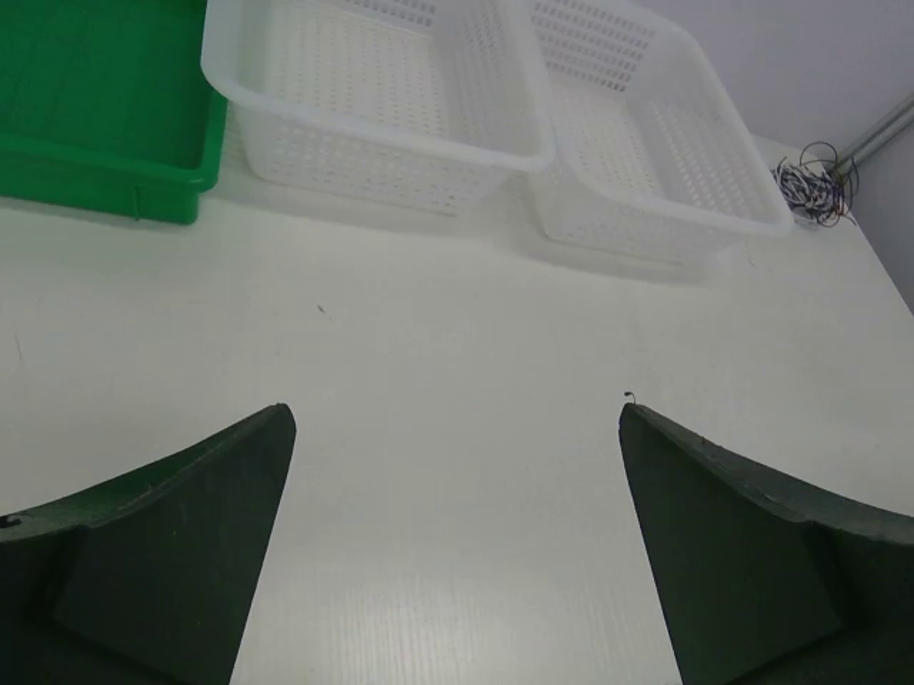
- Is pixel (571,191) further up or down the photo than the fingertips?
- Pixel (571,191) is further up in the photo.
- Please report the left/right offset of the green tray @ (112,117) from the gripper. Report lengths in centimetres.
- About 26.9 cm to the left, I think.
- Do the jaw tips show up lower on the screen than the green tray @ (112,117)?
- Yes.
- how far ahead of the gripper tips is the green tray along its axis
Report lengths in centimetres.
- It's 33.1 cm.
